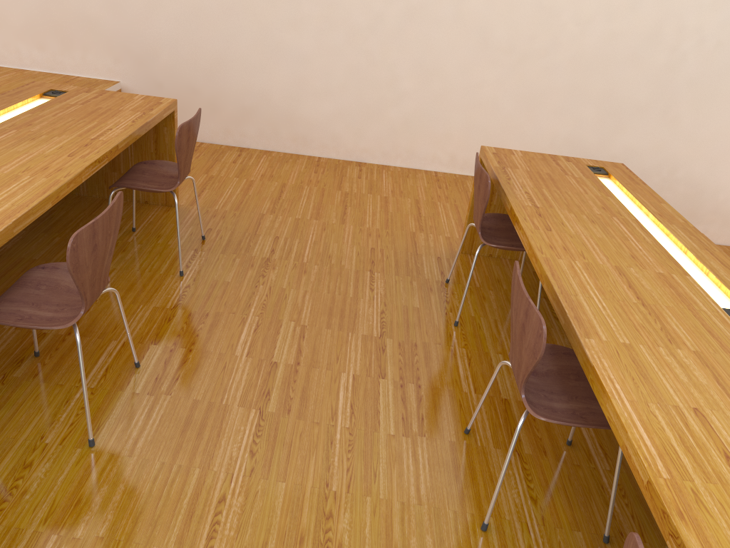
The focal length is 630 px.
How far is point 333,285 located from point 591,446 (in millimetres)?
1354

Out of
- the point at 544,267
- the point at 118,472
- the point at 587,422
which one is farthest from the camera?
the point at 544,267

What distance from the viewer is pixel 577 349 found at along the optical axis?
5.48 ft

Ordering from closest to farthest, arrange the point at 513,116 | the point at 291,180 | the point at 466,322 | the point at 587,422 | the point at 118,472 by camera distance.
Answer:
the point at 587,422, the point at 118,472, the point at 466,322, the point at 291,180, the point at 513,116

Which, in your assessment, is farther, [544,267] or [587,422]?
[544,267]

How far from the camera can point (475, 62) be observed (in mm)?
4460

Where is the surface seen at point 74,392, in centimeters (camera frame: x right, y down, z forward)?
(-98, 40, 213)

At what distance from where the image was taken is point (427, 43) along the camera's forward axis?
4408 mm

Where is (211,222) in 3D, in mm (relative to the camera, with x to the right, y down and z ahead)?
(-849, -286, 3494)

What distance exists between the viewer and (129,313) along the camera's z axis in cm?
260

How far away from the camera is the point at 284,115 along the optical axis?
4661 millimetres

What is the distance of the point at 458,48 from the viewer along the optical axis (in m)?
4.42

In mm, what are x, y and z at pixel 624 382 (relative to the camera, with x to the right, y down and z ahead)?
(618, 258, 1509)

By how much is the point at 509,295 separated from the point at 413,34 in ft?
7.16

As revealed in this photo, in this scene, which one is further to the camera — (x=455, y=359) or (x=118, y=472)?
(x=455, y=359)

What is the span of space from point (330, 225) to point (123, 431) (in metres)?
1.91

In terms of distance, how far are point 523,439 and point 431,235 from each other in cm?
171

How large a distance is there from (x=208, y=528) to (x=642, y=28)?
13.9 feet

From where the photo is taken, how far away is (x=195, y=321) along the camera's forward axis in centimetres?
261

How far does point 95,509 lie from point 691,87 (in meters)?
4.58

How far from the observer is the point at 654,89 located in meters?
4.52

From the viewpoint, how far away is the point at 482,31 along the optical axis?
172 inches

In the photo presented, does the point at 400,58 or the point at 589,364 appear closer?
the point at 589,364
